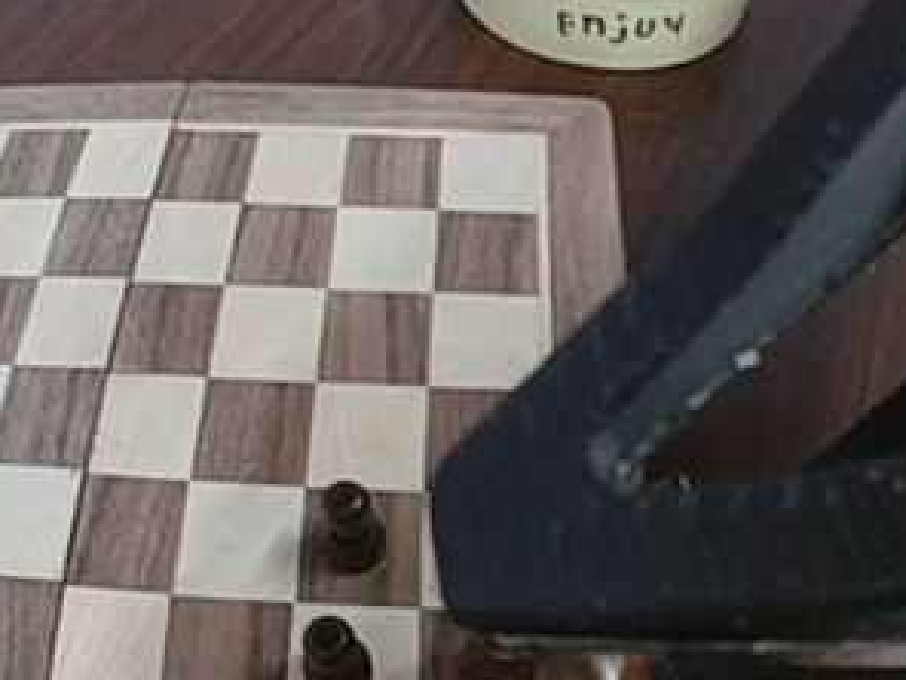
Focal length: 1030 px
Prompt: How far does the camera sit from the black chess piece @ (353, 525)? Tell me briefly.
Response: Depth: 22.0 cm.

